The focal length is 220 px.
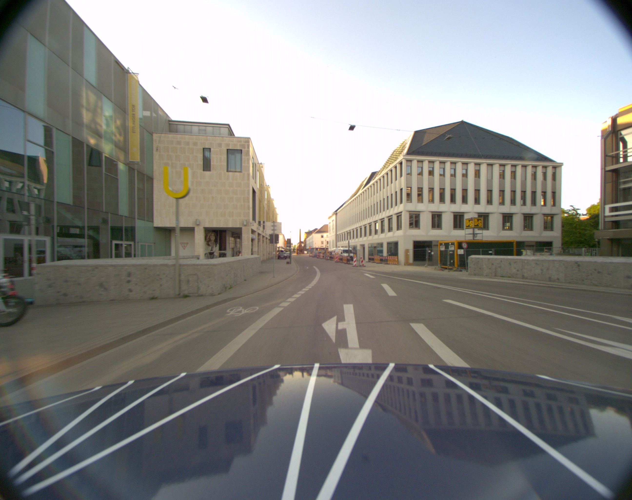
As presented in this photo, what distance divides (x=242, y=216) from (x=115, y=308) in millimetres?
18369

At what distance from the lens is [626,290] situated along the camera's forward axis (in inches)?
324

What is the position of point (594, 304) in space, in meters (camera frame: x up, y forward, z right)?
(-1.57, 6.70, 8.38)

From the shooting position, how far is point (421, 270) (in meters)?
21.0

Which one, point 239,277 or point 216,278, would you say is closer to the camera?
point 216,278

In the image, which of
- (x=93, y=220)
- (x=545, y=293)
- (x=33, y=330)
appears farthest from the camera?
(x=93, y=220)

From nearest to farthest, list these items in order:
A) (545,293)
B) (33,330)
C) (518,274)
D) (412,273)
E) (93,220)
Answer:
(33,330), (545,293), (518,274), (412,273), (93,220)

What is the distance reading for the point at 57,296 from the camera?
6825 mm

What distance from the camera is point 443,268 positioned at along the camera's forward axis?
22349 millimetres

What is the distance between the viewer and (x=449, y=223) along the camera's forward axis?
27.1 meters

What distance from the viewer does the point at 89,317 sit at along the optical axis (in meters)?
5.77

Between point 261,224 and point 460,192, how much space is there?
26.9 metres

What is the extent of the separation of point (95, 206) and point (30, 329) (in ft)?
81.0

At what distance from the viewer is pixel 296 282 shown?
1282 centimetres

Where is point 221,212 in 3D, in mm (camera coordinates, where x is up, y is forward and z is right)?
(4283, 23893, -10286)

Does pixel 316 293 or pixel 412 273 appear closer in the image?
pixel 316 293

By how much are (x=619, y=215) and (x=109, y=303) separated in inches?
1351

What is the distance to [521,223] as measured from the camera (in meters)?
28.3

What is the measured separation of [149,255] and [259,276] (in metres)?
14.5

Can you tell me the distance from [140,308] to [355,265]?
70.4 feet

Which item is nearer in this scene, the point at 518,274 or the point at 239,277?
the point at 239,277

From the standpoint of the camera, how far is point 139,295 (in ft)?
23.2

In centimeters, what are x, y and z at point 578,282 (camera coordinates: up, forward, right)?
(-130, 959, 1130)
